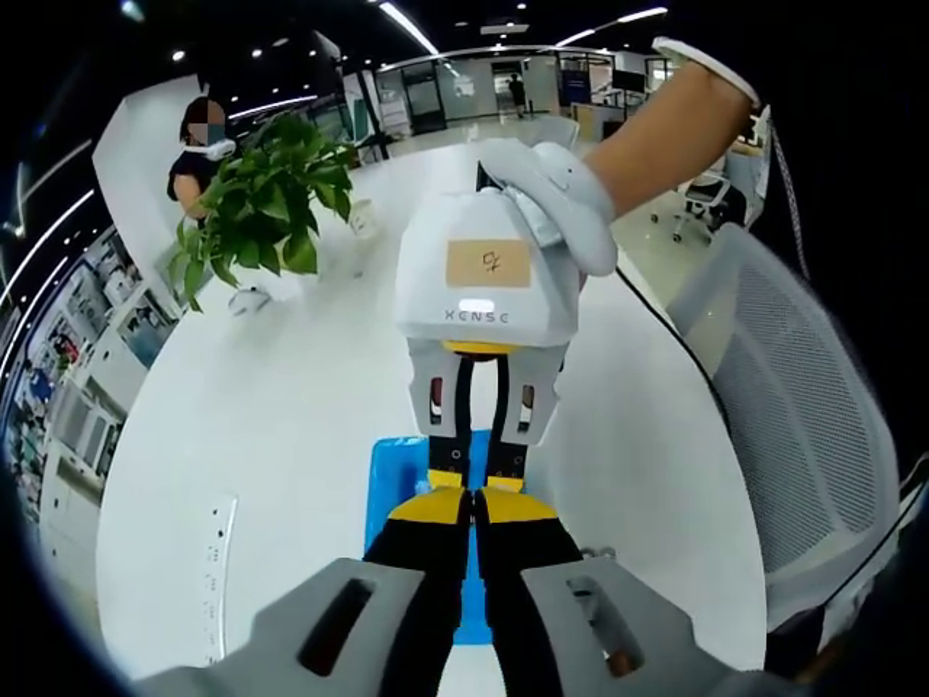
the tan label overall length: 1 in
